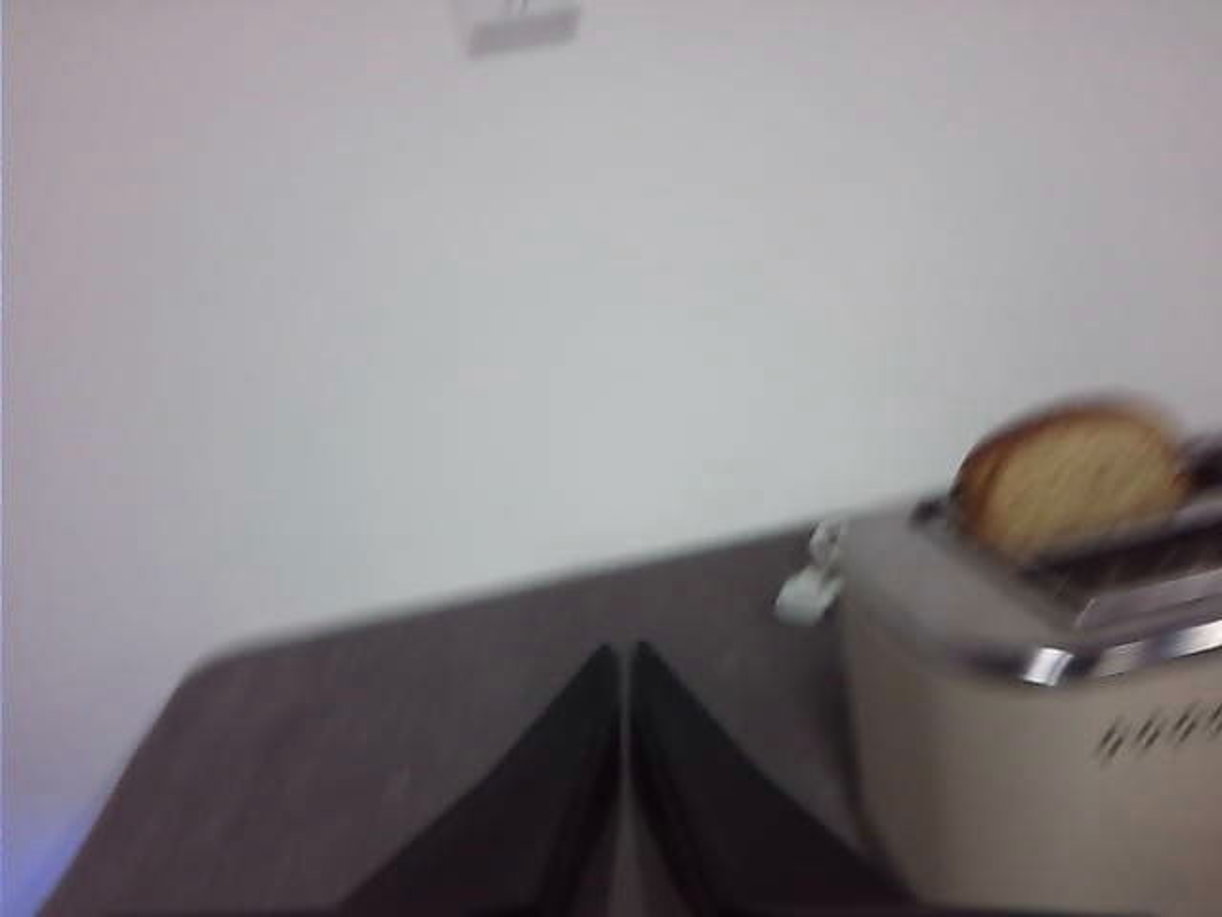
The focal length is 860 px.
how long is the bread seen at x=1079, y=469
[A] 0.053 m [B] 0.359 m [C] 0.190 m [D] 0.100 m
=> [D] 0.100 m
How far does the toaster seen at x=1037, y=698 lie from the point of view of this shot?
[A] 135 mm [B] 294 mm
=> [B] 294 mm
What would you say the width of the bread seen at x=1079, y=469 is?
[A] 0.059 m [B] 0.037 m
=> [A] 0.059 m
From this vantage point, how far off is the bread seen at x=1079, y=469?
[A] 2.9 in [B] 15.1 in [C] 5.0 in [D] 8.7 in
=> [B] 15.1 in
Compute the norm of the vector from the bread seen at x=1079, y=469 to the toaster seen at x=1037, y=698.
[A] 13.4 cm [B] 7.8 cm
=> [A] 13.4 cm
